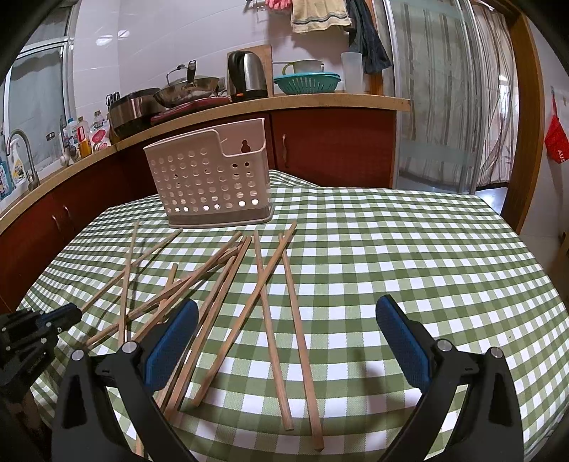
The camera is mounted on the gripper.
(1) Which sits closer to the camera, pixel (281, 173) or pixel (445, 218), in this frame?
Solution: pixel (445, 218)
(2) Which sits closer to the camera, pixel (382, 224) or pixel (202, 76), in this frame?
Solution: pixel (382, 224)
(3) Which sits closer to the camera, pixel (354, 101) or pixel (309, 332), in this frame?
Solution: pixel (309, 332)
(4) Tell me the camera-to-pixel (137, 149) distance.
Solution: around 689 millimetres
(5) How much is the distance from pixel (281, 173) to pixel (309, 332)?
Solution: around 495 millimetres
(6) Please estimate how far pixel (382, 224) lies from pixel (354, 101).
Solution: around 409 millimetres
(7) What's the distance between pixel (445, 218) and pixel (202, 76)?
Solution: around 996 millimetres
